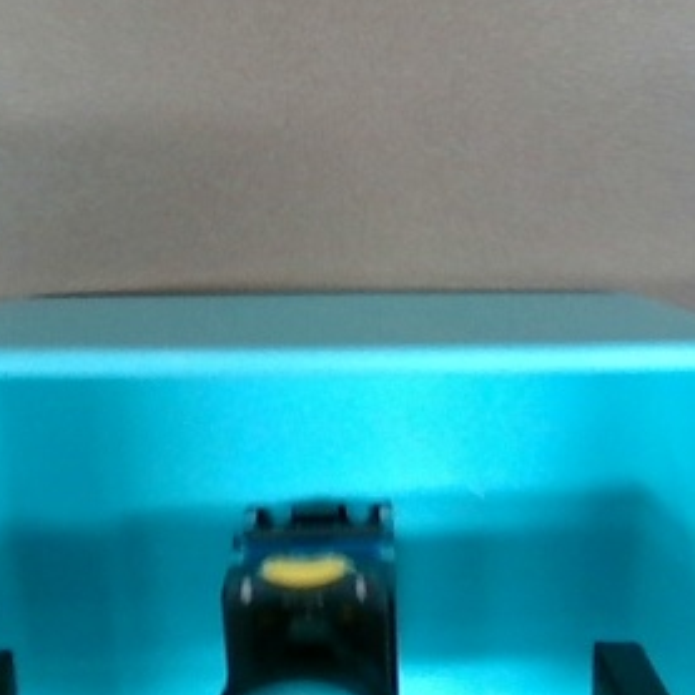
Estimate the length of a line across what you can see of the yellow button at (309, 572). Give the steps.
True span ≈ 1.4 cm
Edges: (259, 572), (350, 572)
Span in the image = 350 − 259 = 91 px
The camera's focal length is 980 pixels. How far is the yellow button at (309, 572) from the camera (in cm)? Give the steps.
Depth = focal length × true span / span in the image = 980 × 1.4 / 91 = 15.1 cm
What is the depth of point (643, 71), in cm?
17.9
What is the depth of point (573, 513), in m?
0.194
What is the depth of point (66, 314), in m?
0.157
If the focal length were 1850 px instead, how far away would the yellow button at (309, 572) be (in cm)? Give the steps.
Depth = focal length × true span / span in the image = 1850 × 1.4 / 91 = 28.5 cm
